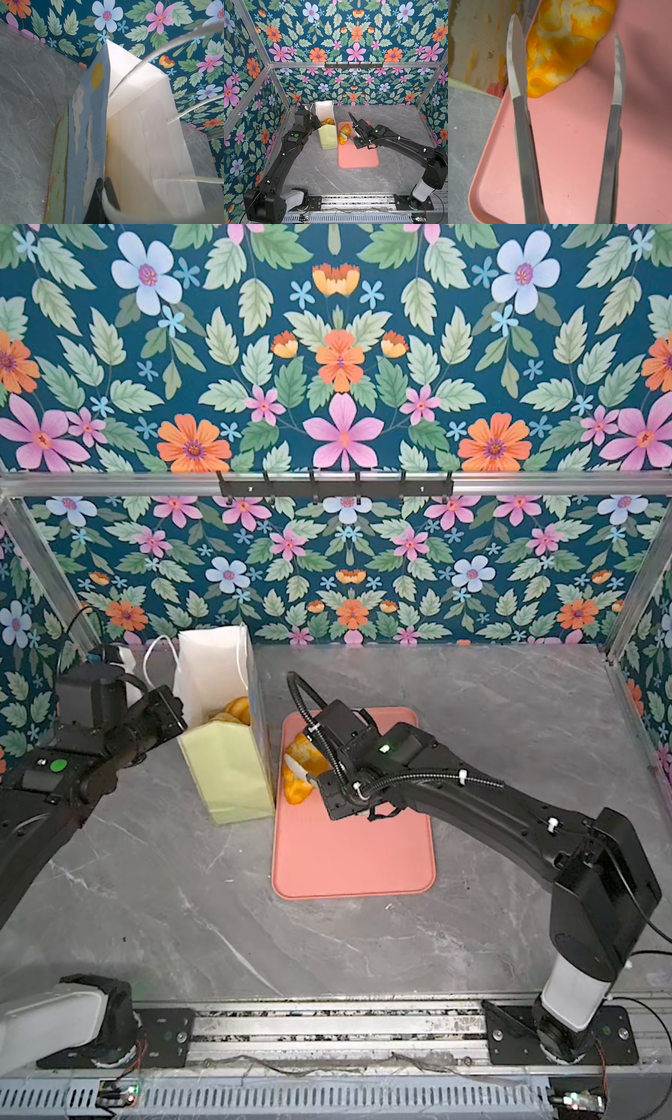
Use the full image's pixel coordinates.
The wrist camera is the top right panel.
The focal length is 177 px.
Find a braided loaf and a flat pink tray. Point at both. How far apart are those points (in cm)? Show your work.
Braided loaf: pixel (568, 44), depth ≈ 20.5 cm
Flat pink tray: pixel (661, 116), depth ≈ 23.1 cm
Gap in the image plane ≈ 14.2 cm
Depth gap = 23.1 - 20.5 = 2.6 cm
Distance = √(gap in the image plane² + depth gap²) = √(14.2² + 2.6²) = 14.4 cm
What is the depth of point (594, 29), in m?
0.206
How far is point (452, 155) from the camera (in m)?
0.255
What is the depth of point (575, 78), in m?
0.238
